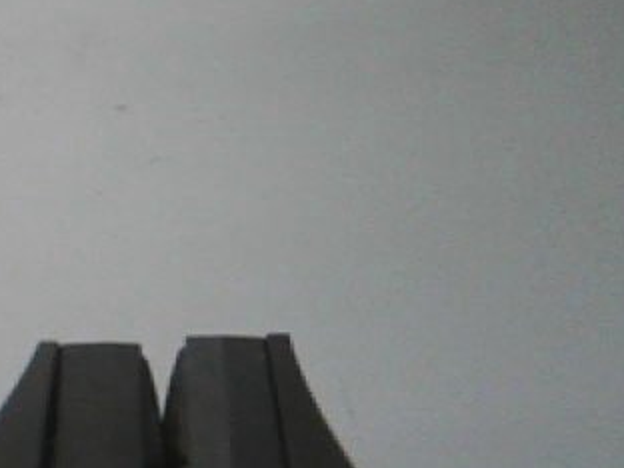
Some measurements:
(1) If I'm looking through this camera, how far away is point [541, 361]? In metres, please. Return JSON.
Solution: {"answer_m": 1.37}
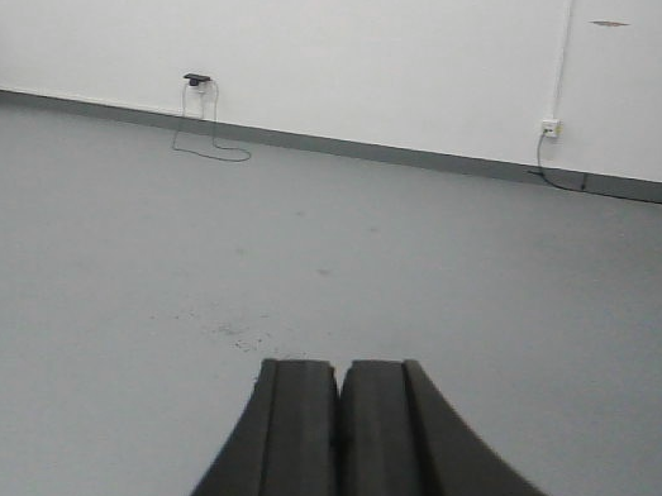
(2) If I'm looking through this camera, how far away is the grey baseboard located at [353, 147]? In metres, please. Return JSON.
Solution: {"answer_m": 3.47}
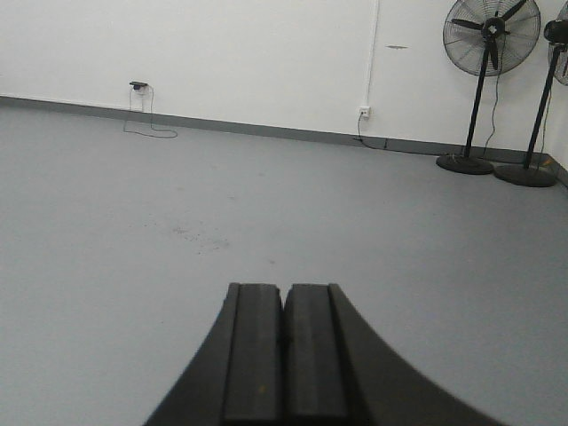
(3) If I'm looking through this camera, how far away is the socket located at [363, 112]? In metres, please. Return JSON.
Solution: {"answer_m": 3.49}
